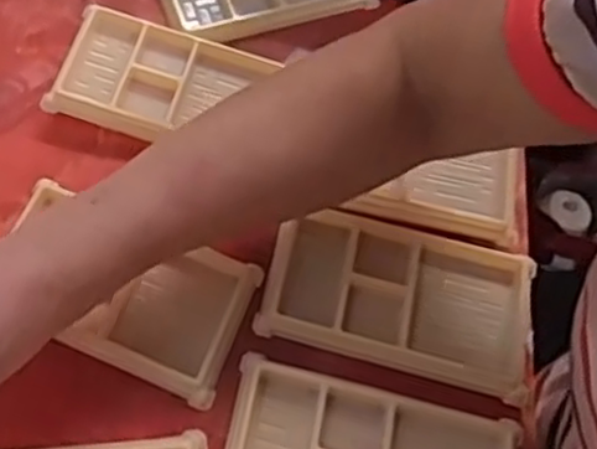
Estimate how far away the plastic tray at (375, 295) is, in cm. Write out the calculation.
Opposite edges: (269, 266), (532, 337)
Real size ≈ 14.6 cm
Size in pixels = √((532 − 269)² + (337 − 266)²) = 272 px
Focal length ≈ 830 px
Distance from the camera = focal length × real size / size in pixels = 830 × 14.6 / 272 = 44.6 cm
